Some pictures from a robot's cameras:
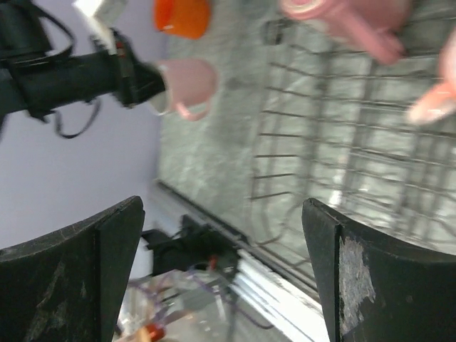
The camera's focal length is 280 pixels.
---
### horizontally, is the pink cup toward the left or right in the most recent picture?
Right

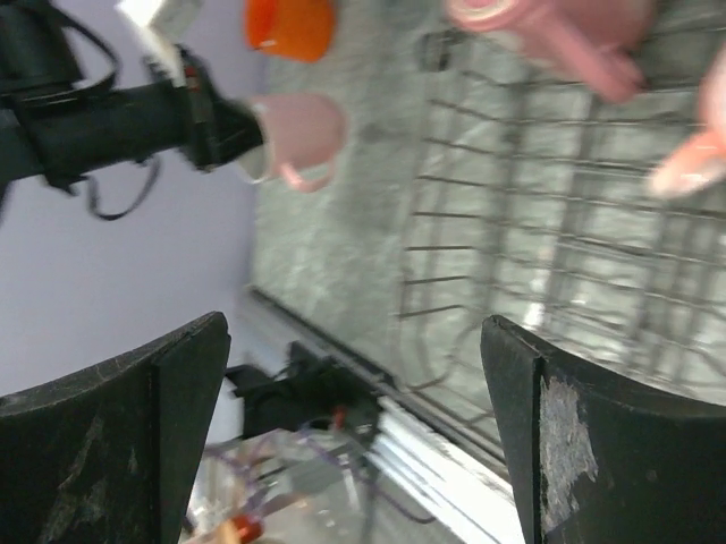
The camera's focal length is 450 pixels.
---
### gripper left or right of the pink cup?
Left

